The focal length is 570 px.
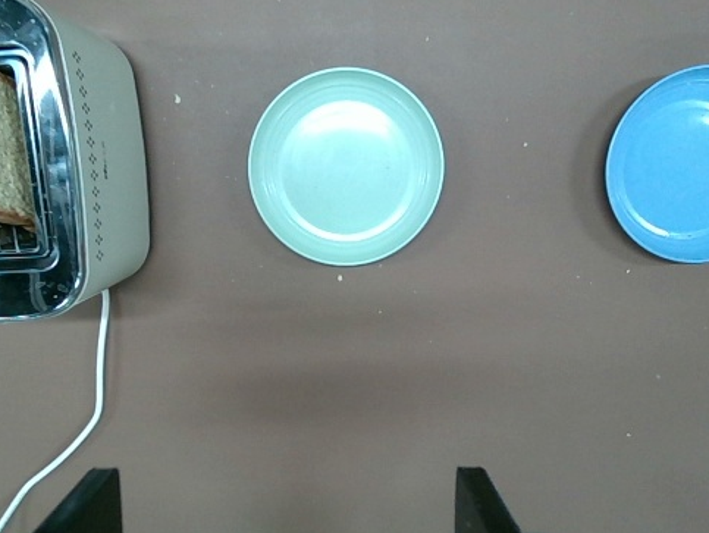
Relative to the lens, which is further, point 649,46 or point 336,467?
point 336,467

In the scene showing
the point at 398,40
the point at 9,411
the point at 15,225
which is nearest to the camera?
the point at 15,225

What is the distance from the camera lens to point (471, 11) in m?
0.575

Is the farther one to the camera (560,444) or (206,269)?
(560,444)

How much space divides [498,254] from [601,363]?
173mm

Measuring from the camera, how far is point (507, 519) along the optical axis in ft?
0.407

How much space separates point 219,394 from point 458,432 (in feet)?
0.908

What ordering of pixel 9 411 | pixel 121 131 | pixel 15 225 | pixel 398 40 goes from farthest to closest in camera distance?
pixel 9 411, pixel 398 40, pixel 121 131, pixel 15 225

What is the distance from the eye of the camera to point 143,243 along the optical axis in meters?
0.570

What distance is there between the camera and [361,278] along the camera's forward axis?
0.622m

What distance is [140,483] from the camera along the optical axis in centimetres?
65.8

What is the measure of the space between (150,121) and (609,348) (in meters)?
0.557

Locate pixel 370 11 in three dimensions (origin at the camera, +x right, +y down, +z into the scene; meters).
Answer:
(0.016, -0.258, 0.572)

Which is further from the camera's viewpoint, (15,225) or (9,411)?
(9,411)

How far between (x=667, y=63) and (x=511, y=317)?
304 millimetres

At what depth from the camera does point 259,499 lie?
2.183 ft

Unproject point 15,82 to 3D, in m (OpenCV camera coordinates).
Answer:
(-0.252, -0.136, 0.406)

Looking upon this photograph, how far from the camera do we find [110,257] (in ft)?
1.596

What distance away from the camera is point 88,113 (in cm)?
44.4

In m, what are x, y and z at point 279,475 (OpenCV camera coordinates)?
(-0.088, 0.243, 0.660)

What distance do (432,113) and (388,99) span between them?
51mm

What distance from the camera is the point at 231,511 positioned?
66.7 centimetres

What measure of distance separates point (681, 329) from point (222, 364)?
511 mm
